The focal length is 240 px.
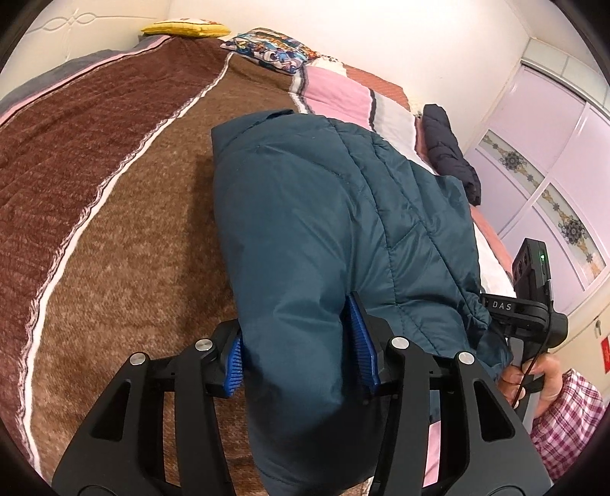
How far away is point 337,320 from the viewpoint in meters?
0.10

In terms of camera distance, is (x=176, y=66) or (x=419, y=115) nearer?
(x=176, y=66)

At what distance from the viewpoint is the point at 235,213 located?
126 millimetres

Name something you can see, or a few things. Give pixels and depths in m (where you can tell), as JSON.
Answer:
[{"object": "yellow cushion", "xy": [187, 28]}, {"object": "plaid sleeve", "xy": [564, 424]}, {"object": "dark garment", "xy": [446, 149], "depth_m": 0.982}, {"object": "brown blanket", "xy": [114, 228], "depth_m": 0.164}, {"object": "patterned pillow", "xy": [270, 50], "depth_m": 0.729}, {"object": "lilac wardrobe doors", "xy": [552, 171]}]

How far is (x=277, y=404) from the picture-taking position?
3.00 inches

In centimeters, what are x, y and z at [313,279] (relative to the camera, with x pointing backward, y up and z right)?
(-10.1, -1.5, 0.6)

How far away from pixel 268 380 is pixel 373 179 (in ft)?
0.43

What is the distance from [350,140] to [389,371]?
159 millimetres

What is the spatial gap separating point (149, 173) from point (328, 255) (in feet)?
0.79

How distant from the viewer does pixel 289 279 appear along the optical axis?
0.327ft

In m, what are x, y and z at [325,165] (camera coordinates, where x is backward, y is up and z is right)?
(-0.141, 0.050, 0.015)

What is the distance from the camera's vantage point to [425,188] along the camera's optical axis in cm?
17.2

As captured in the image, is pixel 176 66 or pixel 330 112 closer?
pixel 176 66

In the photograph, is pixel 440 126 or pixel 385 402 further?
pixel 440 126

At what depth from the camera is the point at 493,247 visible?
2.236 feet

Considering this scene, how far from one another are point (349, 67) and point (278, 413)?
4.927ft

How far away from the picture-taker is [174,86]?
43.0cm

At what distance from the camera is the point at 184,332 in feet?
0.48
